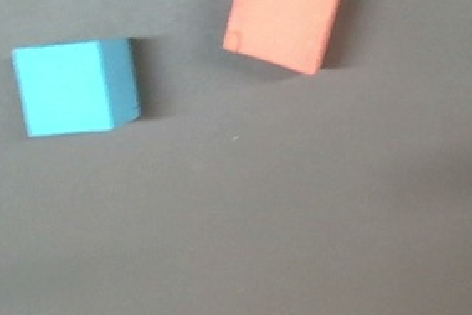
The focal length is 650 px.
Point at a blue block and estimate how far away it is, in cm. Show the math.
Pixel: (79, 86)
Opposite edges: (21, 93), (134, 82)
Apparent size = sqrt((134 - 21)**2 + (93 - 82)**2) = 114 px
Real size ~ 7.7 cm
Depth = focal length * real size / apparent size = 650 * 7.7 / 114 = 43.9 cm
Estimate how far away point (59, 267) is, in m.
0.537
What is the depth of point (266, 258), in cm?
52.9
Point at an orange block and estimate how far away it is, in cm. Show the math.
Pixel: (283, 14)
Opposite edges: (233, 1), (331, 31)
Apparent size = sqrt((331 - 233)**2 + (31 - 1)**2) = 102 px
Real size ~ 6.5 cm
Depth = focal length * real size / apparent size = 650 * 6.5 / 102 = 41.4 cm
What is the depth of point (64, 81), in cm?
43.1
